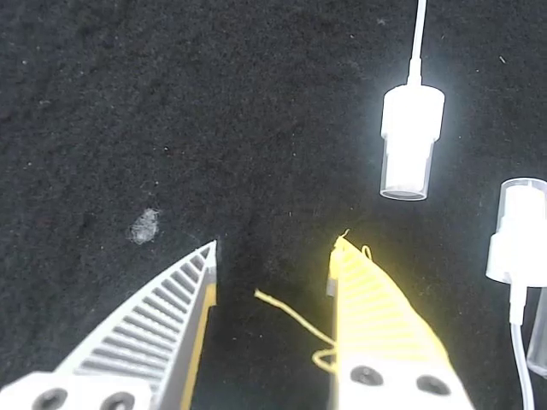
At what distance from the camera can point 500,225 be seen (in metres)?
0.16

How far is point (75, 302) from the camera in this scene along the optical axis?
0.428ft

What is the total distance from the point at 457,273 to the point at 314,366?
7.0 centimetres

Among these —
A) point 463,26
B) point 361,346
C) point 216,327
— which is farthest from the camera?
point 463,26

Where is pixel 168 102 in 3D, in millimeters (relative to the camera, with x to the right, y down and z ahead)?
(-36, -37, 149)

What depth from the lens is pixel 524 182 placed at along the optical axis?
0.524ft

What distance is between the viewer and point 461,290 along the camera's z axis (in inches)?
6.23

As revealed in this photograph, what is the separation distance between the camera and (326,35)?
0.550ft

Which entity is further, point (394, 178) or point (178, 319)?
point (394, 178)

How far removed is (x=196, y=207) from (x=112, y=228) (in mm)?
30

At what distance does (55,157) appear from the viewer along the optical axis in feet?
0.45

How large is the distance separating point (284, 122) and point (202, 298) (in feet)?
0.26

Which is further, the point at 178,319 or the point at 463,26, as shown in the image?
the point at 463,26

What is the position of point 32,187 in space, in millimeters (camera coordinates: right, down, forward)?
(-80, -4, 135)

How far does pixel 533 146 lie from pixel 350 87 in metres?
0.09

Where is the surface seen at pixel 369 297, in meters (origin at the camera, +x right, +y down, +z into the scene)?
(0.028, 0.026, 0.102)

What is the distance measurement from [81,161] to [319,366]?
113mm

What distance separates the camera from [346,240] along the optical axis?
15.2 cm

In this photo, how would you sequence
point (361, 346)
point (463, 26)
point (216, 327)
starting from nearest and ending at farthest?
point (361, 346)
point (216, 327)
point (463, 26)

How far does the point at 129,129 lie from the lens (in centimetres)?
14.4

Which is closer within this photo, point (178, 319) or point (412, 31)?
point (178, 319)

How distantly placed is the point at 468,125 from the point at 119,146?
148 millimetres

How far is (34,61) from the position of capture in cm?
14.3
